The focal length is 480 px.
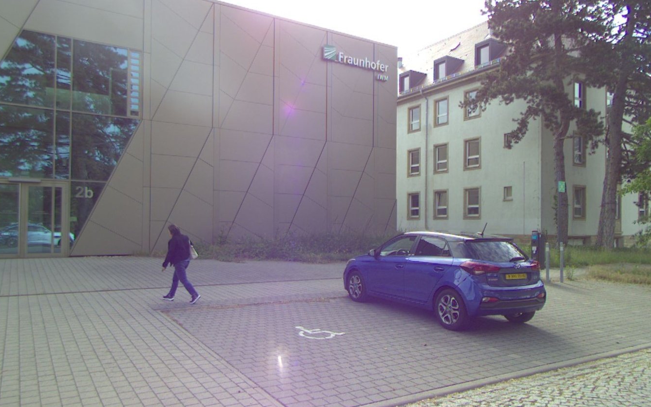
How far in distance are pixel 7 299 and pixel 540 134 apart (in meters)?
30.6

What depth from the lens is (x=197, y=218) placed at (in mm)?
18640

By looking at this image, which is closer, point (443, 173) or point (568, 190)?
point (568, 190)

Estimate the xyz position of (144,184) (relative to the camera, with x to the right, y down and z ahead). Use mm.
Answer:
(-6763, -677, 17540)

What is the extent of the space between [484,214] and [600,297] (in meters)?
23.8

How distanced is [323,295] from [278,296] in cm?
93

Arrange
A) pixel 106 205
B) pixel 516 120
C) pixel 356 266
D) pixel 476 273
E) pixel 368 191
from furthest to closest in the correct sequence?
pixel 516 120 → pixel 368 191 → pixel 106 205 → pixel 356 266 → pixel 476 273

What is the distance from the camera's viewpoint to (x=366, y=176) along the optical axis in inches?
924

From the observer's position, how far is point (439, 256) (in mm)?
7868

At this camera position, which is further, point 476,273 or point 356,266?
point 356,266

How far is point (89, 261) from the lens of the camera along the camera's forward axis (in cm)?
1392

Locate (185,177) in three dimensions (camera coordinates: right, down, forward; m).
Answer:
(-5.47, -0.98, 18.43)

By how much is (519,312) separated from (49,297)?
8.34 metres

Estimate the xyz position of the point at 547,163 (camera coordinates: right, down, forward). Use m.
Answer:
(14.07, -2.46, 31.64)

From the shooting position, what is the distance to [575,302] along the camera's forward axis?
996cm

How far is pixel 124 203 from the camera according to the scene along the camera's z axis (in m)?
17.2

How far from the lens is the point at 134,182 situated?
17.4m

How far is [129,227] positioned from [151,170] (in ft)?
7.23

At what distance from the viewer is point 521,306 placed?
25.4 ft

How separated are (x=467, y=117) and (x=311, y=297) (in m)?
29.2

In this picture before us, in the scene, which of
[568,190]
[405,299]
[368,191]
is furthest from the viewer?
[568,190]

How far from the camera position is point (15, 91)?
3491cm

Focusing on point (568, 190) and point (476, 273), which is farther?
point (568, 190)
